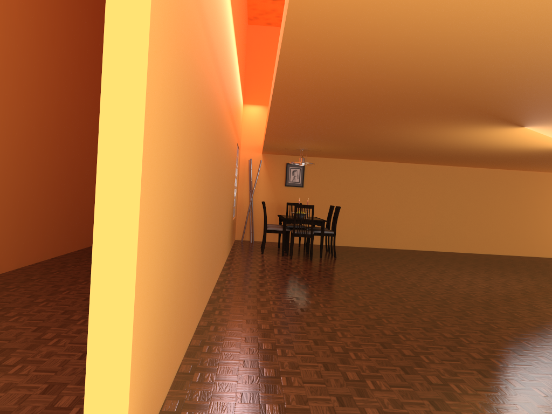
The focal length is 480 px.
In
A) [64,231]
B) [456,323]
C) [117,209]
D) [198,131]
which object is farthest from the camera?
[64,231]

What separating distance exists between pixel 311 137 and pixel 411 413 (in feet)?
15.8

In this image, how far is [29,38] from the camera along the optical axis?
478 cm

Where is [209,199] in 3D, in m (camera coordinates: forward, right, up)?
(3.46, -0.48, 0.05)

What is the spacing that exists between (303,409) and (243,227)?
7.42 meters

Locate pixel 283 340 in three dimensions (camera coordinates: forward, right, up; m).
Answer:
(2.94, 0.04, -0.82)

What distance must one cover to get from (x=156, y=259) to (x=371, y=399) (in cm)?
119

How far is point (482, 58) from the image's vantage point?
2.65 metres

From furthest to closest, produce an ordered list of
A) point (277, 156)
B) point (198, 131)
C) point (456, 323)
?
point (277, 156) → point (456, 323) → point (198, 131)

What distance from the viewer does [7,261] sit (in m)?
4.61

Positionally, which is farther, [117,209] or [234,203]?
[234,203]

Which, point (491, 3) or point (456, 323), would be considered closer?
point (491, 3)

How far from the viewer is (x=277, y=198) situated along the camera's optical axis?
9373 mm

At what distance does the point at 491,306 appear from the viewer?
4357 millimetres

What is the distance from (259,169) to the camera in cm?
903

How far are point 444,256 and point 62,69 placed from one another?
683 cm

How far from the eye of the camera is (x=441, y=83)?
3.23 m

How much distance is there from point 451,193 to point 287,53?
760cm

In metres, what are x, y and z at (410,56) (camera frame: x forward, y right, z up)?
(2.69, 0.76, 0.85)

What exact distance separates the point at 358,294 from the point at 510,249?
6.37m

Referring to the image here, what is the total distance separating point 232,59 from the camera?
516 cm

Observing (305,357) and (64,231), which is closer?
(305,357)

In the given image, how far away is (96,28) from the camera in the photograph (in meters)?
6.69
